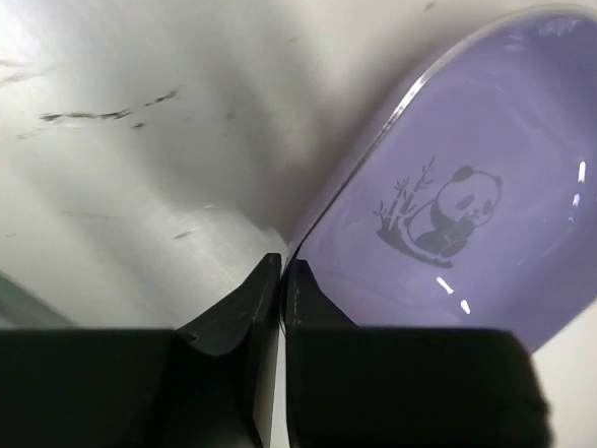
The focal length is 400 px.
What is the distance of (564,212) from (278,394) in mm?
187

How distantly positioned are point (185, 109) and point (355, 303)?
112mm

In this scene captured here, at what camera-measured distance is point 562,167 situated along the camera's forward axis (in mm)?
173

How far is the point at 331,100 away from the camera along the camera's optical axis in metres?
0.130

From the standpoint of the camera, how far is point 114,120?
120 millimetres

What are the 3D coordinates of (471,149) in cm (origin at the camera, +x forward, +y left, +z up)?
(15.8, -6.9, 3.0)

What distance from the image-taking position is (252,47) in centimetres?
11.7

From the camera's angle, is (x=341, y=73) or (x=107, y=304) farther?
(x=107, y=304)

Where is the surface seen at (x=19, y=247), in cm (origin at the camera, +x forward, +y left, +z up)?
(13.5, 9.5, -0.8)

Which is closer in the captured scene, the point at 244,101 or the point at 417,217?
the point at 244,101

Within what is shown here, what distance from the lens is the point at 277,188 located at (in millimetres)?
144

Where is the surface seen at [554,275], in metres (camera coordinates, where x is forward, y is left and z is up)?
(0.195, -0.126, -0.026)

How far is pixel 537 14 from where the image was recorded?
127mm

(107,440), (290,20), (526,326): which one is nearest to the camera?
(107,440)

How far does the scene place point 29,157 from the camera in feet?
0.395

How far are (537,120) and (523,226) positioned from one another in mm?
52

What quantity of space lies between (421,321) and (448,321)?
1.5cm

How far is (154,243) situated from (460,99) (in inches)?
4.87

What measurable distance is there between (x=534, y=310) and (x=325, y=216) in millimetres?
125

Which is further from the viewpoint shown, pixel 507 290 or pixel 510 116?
pixel 507 290

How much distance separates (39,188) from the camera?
12.6 cm

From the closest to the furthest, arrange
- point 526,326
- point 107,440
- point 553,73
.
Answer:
point 107,440 → point 553,73 → point 526,326

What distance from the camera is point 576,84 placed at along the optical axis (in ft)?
0.490
